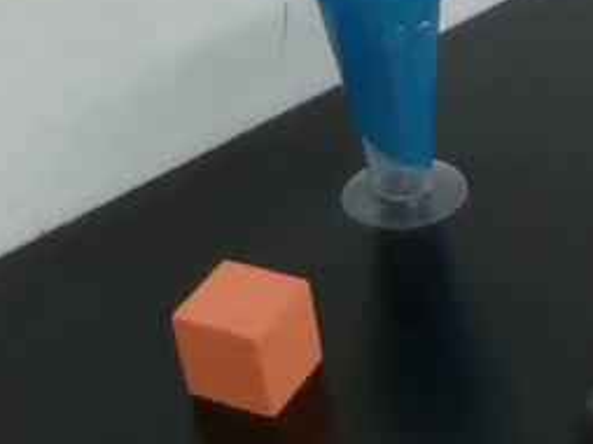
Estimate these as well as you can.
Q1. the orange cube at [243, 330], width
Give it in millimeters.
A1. 61 mm.

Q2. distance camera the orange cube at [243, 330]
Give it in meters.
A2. 0.506 m.

